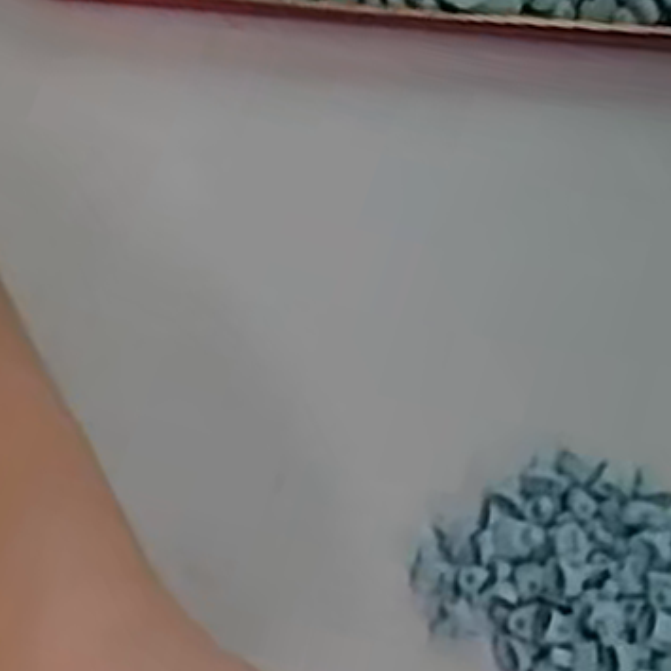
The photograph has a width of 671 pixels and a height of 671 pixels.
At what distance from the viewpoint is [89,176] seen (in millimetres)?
361

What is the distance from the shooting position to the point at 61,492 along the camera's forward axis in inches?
8.99

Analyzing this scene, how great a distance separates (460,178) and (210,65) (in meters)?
0.070

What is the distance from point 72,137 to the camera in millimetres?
362

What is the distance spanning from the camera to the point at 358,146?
364 millimetres

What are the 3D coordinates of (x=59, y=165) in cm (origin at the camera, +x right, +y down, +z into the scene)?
(-7.0, -4.3, 36.1)

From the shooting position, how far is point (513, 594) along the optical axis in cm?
31.0

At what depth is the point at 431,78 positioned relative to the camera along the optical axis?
37.0cm

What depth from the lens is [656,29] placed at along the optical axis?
0.367m

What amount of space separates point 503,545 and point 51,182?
14.2cm

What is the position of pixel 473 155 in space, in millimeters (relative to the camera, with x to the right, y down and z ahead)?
(34, -45, 364)

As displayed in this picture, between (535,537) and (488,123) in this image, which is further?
(488,123)

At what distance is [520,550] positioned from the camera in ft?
1.022

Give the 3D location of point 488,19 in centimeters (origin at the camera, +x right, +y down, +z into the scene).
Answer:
(3.8, -7.9, 36.2)

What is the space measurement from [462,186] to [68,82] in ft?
0.338

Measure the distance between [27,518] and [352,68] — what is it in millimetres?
184

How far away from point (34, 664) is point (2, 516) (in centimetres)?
2.5

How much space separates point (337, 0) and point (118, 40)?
5.8 centimetres

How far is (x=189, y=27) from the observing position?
0.373 metres
